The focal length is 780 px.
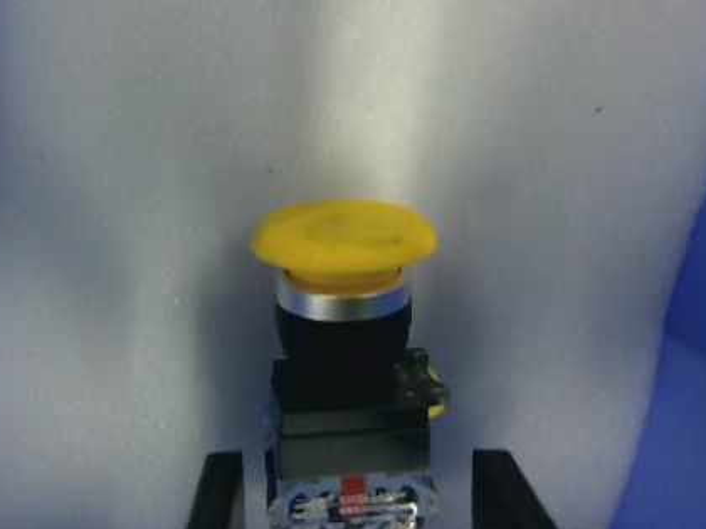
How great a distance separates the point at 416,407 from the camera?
0.550 feet

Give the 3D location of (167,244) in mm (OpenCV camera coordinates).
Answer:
(-44, -5, 184)

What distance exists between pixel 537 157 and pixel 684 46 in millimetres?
42

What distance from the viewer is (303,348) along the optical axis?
0.166 metres

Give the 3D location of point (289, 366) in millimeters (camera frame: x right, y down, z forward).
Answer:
(-14, 22, 173)

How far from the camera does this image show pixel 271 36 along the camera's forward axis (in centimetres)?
17.3

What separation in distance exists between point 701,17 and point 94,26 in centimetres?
13.8

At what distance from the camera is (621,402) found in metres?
0.209

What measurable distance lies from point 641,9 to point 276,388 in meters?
0.119

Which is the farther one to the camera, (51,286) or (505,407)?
(505,407)

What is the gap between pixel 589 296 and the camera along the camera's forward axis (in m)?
0.200

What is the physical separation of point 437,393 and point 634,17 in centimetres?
9.7

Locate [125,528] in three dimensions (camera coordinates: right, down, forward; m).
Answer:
(-0.059, 0.068, 0.203)

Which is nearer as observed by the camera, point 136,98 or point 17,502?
point 136,98

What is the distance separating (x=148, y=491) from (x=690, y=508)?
131 millimetres

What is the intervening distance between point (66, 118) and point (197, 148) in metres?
0.030

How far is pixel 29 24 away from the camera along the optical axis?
16.5 cm

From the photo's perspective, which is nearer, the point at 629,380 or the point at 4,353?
the point at 4,353

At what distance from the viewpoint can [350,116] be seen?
0.592 feet

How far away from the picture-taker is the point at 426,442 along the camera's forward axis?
0.169 m

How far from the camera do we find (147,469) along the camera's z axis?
19.9 cm
